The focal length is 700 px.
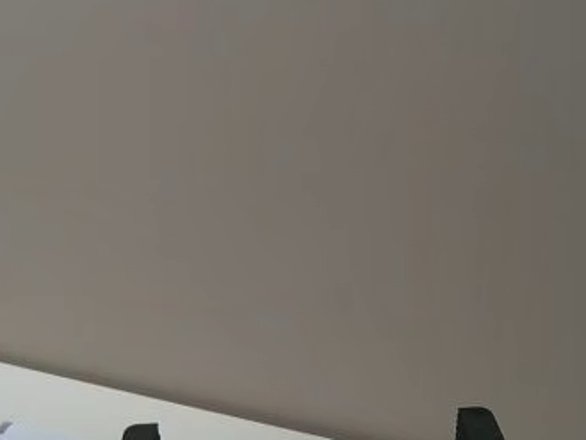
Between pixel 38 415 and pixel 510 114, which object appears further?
pixel 38 415

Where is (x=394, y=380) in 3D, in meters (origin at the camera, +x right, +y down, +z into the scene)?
(0.069, 0.109, 0.472)

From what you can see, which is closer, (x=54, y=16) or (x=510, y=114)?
(x=510, y=114)

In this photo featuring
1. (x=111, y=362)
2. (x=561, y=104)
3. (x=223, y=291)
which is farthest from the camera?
(x=111, y=362)

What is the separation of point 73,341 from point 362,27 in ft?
1.03

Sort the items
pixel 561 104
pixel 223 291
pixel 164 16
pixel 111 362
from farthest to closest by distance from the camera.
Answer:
1. pixel 111 362
2. pixel 223 291
3. pixel 164 16
4. pixel 561 104

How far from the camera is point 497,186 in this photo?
0.42 m

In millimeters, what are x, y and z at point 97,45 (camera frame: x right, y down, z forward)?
(-129, -115, 468)

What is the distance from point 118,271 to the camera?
50.8 cm

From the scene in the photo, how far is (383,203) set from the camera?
444mm

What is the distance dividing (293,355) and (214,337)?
0.193 ft

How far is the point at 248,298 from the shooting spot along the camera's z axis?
0.49 metres

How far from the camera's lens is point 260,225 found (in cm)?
46.9

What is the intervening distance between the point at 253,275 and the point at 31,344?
0.657 feet

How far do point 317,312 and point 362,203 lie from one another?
0.270ft

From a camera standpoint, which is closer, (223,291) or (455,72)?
(455,72)

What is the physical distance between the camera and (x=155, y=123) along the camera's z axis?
471 millimetres

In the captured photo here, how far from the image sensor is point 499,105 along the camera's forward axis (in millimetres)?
411

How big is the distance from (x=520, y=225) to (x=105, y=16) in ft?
0.97

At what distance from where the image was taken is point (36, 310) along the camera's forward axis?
1.761ft

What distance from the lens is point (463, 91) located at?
1.361ft

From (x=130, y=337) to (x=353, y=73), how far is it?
0.831ft

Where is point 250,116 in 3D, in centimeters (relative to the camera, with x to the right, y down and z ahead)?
(-2.7, -6.6, 45.3)
